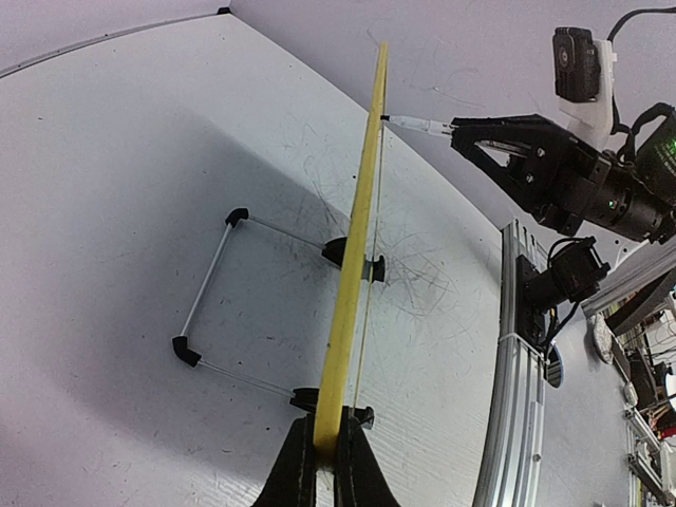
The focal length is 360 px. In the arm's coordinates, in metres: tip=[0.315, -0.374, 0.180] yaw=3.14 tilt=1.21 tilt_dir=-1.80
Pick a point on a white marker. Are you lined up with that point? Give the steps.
White marker: at (430, 127)
Going straight down, the gripper lands at: (203, 462)
Offset right in the picture ≈ 0.073 m
Offset up in the picture ≈ 0.196 m
Picture right, in the arm's axes = (cos(yaw), sin(yaw)) = (cos(3.14), sin(3.14)) = (-1.000, 0.002)
Picture up, in the arm's axes = (-sin(yaw), cos(yaw)) = (-0.002, -1.000)
Move = offset right × picture right + offset up × picture up = 0.073 × (-1.000, 0.002) + 0.196 × (-0.002, -1.000) = (-0.073, -0.196) m
Goal = tip + move = (0.315, -0.374) + (-0.073, -0.196) = (0.242, -0.570) m
Distance to move = √((-0.073)² + (-0.196)²) = 0.209 m
Lined up (within 0.02 m)? 0.209 ≥ 0.02, so no
